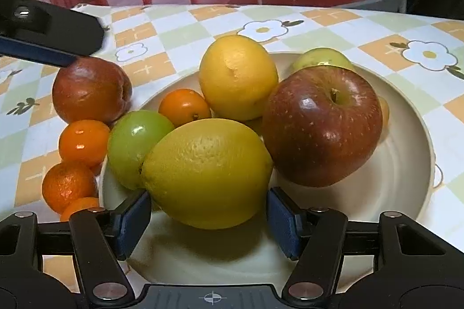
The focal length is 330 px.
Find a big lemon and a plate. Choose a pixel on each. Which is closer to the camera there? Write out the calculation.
Big lemon: pixel (207, 173), depth ~ 12.5 cm
Plate: pixel (178, 253), depth ~ 16.6 cm
Comparison: 12.5 < 16.6
Closer to the camera: big lemon
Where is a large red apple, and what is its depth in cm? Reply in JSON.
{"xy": [321, 127], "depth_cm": 14.3}
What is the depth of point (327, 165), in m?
0.145
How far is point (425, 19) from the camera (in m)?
0.313
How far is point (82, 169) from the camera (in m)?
0.206
